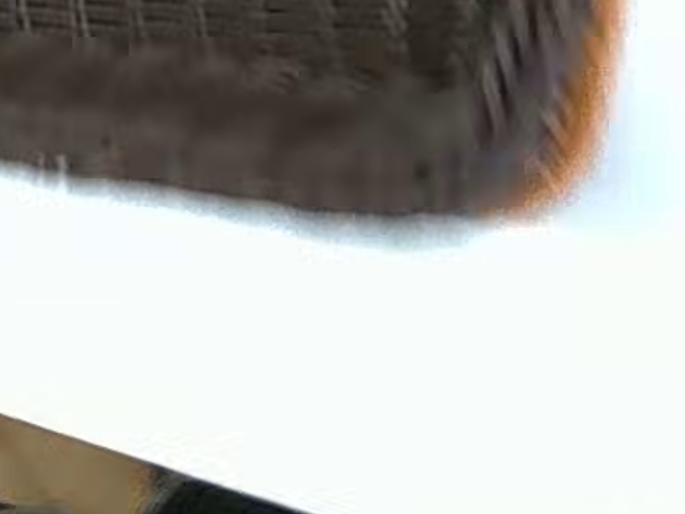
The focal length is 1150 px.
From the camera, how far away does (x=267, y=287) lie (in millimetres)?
447

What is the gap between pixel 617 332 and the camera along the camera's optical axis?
43.0 centimetres

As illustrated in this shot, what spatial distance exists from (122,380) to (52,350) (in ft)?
0.106

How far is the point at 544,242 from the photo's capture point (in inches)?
16.86

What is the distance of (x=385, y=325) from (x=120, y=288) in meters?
0.106

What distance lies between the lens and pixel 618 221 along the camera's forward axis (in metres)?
0.422

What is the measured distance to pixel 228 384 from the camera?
45.9 cm

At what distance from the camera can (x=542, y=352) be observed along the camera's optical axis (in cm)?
43.5

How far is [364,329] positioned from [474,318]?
41mm

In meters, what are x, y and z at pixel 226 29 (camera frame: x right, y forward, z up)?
(-0.042, 0.408, 0.081)

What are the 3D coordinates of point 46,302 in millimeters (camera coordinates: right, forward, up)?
(-122, 461, -19)

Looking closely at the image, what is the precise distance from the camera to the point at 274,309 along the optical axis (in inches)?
17.68

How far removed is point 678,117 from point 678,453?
122mm

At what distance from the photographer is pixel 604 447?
439mm

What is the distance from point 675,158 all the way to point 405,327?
0.372ft

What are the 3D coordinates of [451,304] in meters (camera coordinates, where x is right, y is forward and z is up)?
(0.039, 0.438, -0.018)

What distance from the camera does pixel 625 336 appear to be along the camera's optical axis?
1.409 feet

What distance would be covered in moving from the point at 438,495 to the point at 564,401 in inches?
2.42
